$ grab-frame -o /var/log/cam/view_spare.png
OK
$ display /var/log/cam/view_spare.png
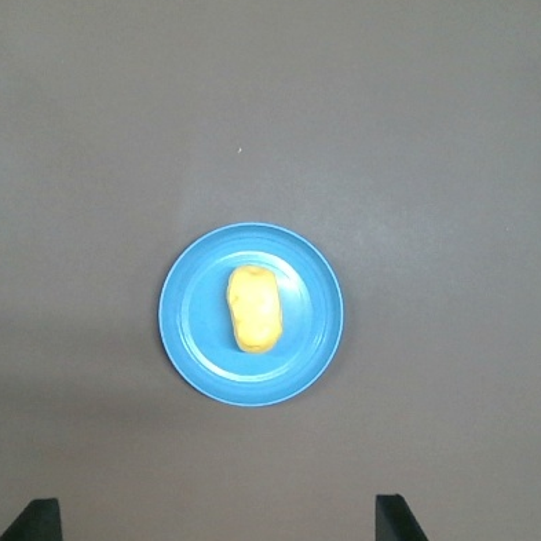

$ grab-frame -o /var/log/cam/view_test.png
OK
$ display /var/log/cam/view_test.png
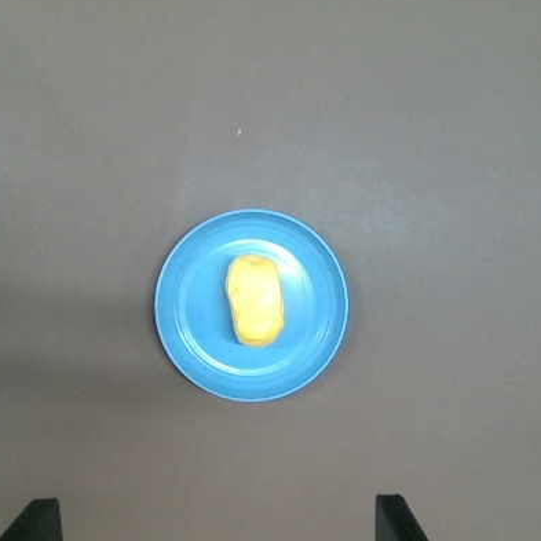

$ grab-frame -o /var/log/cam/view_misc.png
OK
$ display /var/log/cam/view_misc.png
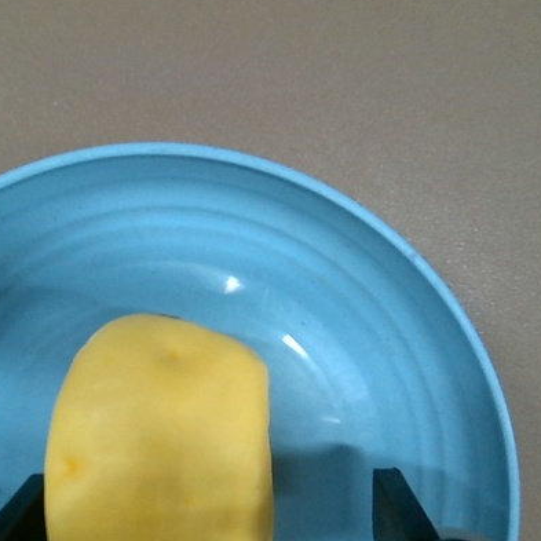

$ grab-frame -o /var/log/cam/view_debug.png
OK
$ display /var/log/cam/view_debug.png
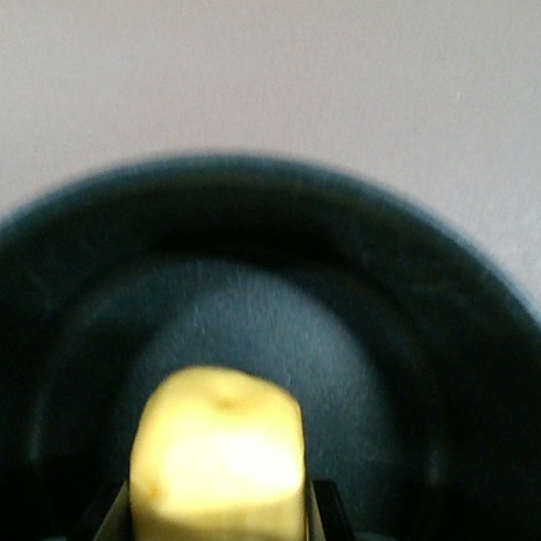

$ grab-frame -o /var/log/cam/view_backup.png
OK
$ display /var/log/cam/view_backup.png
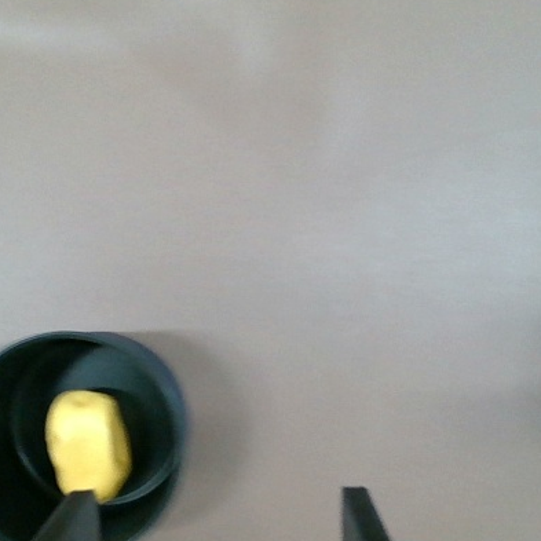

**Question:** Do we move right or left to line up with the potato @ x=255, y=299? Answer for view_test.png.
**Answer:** right

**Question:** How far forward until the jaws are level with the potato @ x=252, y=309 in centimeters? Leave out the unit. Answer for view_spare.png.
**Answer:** 38.1

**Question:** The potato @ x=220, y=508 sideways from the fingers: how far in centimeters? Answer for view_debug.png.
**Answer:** 0.2 right

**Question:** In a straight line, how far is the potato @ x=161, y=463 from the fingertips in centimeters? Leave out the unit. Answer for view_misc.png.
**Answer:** 5.6

